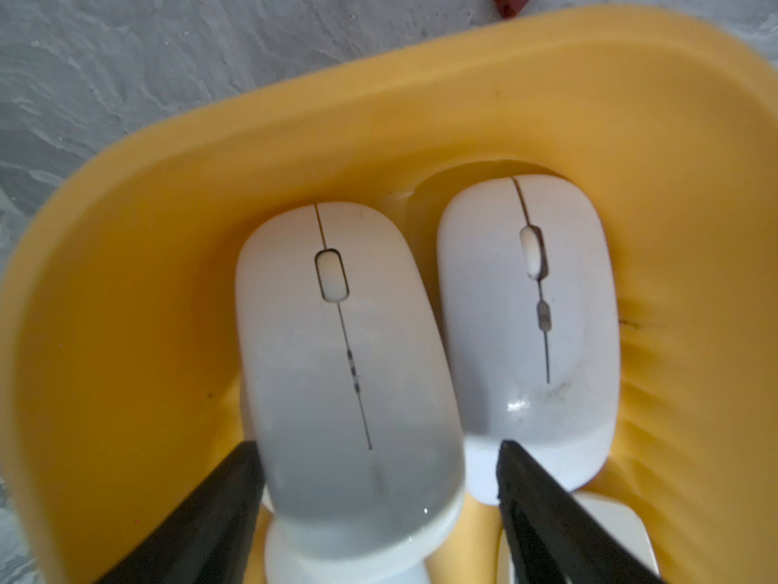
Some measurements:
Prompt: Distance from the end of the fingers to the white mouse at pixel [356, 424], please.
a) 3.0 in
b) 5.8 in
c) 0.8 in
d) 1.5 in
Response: c) 0.8 in

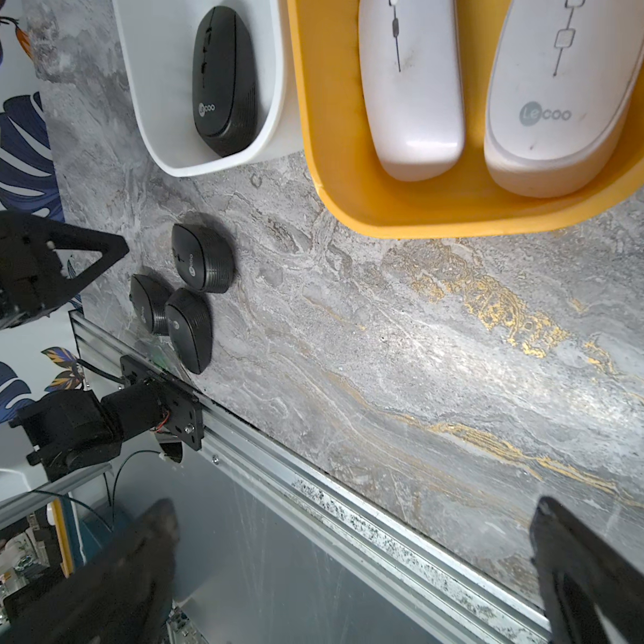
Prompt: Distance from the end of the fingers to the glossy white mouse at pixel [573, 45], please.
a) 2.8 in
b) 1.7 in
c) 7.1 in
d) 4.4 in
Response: c) 7.1 in

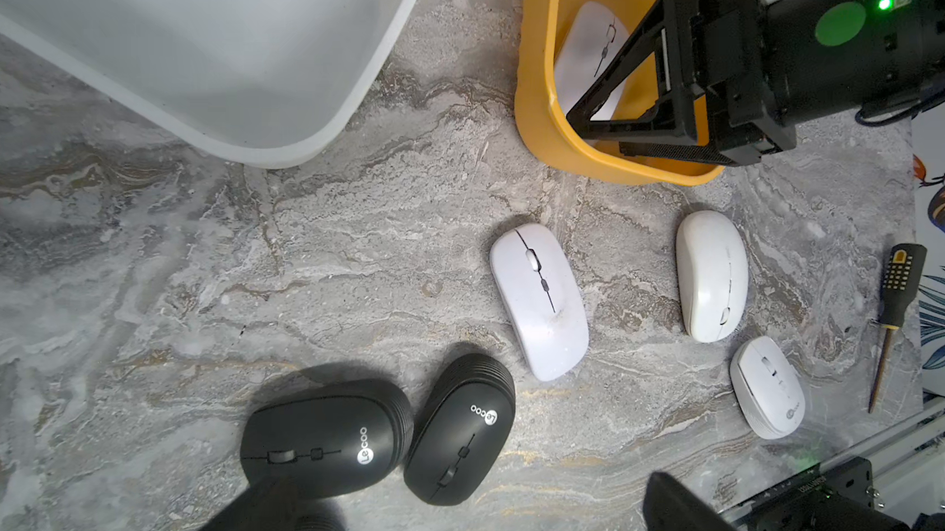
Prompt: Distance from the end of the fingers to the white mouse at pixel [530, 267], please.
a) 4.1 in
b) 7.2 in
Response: b) 7.2 in

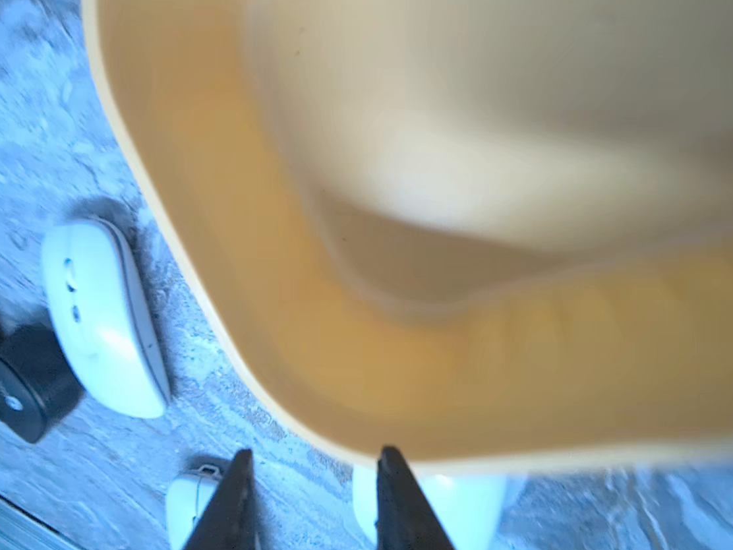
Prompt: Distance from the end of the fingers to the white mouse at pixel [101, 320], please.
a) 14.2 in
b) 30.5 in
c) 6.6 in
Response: c) 6.6 in

